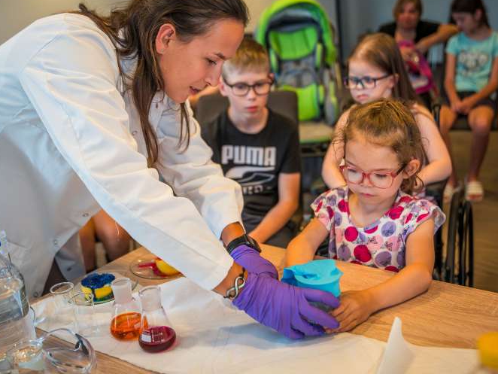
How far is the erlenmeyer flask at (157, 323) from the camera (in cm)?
103.0
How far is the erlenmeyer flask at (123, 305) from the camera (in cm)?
108.2
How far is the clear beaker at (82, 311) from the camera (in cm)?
115.1
